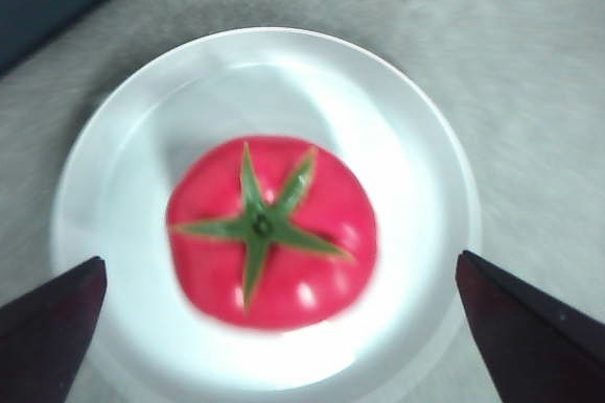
Q: Along the tool's pointing axis, how far past the tip is the tomato at pixel (x=272, y=219)?
A: 38 mm
B: 74 mm
A: A: 38 mm
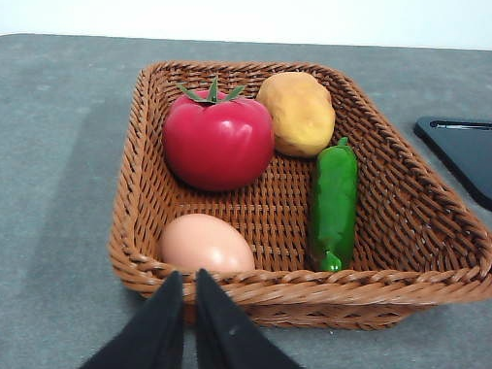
Q: Along the tool's pointing axis, how far past the tip is the bright green pepper at pixel (x=334, y=184)?
A: 102 mm
B: 180 mm
A: B: 180 mm
